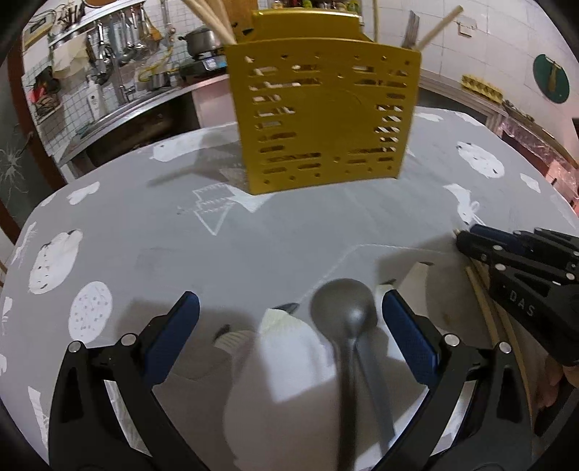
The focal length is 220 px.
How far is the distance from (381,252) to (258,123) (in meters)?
0.127

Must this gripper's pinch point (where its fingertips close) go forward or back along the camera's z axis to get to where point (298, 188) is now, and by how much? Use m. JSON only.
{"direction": "forward", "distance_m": 0.066}

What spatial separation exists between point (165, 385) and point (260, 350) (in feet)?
0.211

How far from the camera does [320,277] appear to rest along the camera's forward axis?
0.138 metres

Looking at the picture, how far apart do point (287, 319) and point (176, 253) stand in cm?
9.6

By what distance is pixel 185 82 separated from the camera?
2.651 feet

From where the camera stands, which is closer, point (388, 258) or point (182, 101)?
point (388, 258)

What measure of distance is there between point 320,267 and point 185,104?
988 millimetres

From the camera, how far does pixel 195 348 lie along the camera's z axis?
4.33 inches

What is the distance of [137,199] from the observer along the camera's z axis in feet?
0.662

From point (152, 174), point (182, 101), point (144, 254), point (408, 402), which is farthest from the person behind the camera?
point (182, 101)

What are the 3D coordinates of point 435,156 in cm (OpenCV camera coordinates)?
(18.3, -9.3, 22.7)

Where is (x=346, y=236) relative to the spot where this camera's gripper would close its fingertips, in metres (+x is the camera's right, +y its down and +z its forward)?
(0.041, -0.031, 0.027)

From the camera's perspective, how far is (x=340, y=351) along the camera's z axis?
4.16 inches

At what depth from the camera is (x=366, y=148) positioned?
177 mm

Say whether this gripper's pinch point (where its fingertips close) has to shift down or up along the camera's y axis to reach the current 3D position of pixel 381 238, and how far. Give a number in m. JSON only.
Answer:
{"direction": "up", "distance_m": 0.029}

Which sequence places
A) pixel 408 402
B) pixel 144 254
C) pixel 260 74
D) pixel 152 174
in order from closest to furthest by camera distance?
pixel 408 402 → pixel 260 74 → pixel 144 254 → pixel 152 174

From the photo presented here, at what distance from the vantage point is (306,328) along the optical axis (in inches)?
4.61

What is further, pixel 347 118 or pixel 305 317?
pixel 347 118

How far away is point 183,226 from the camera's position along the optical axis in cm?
17.1

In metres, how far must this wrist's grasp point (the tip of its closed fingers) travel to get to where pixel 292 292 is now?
0.004

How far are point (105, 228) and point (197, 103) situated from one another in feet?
2.719

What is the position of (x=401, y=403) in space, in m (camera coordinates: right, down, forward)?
(0.059, 0.091, 0.080)

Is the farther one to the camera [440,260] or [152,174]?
[152,174]

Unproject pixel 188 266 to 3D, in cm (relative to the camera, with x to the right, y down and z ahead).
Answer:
(-7.2, 2.5, 14.7)

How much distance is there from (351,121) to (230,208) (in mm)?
122

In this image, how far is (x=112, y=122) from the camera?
1.795ft
